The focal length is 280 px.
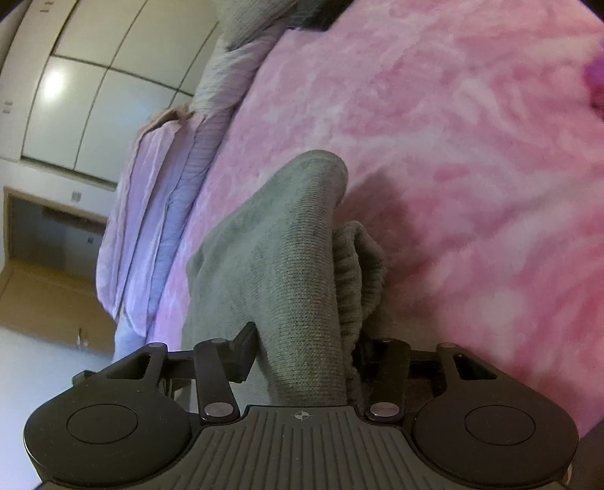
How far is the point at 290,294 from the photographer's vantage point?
0.103 meters

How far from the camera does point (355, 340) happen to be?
0.106 m

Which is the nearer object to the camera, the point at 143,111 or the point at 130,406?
the point at 130,406

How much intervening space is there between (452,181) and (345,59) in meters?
0.240

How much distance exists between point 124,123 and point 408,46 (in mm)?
2293

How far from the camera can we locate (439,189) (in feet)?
0.442

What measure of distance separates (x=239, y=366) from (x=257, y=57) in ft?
2.543

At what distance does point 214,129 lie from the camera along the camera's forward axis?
2.170 ft

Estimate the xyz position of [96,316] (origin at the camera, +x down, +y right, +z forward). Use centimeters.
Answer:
(50.4, -190.0, 203.5)

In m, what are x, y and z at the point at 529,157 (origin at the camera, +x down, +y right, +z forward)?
(-0.048, 0.105, 0.092)

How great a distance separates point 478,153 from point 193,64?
226.6 centimetres

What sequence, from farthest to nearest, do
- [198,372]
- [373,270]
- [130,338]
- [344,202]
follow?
[130,338] → [344,202] → [373,270] → [198,372]

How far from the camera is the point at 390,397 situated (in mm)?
62

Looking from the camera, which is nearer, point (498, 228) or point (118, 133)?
point (498, 228)

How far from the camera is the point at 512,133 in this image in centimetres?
10.0

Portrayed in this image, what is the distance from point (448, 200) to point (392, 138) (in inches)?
2.81

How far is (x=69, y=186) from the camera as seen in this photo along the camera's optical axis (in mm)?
1687

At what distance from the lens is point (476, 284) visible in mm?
107

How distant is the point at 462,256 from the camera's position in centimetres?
11.6

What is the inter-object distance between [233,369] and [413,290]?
3.75 inches

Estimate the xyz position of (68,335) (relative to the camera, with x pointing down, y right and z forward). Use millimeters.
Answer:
(638, -2021, 1724)

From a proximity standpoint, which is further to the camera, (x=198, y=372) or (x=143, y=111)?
(x=143, y=111)

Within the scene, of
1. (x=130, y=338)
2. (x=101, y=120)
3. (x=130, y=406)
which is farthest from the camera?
(x=101, y=120)
